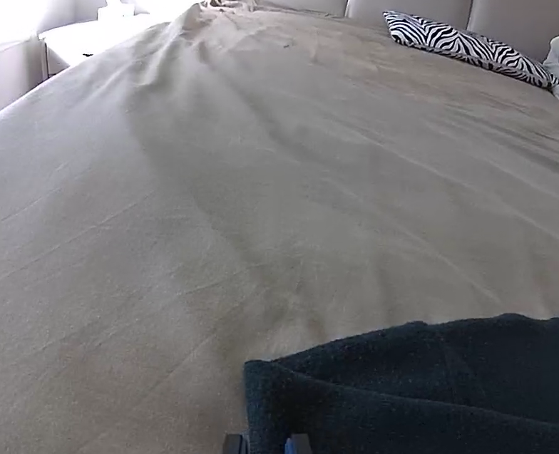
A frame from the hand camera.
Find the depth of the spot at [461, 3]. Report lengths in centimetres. 144 cm
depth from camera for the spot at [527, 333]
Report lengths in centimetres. 20 cm
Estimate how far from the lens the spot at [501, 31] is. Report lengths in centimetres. 143 cm
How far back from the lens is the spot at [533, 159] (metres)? 0.52 m
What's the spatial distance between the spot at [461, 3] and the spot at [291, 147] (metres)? 1.51 m
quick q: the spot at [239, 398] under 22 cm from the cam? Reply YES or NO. YES
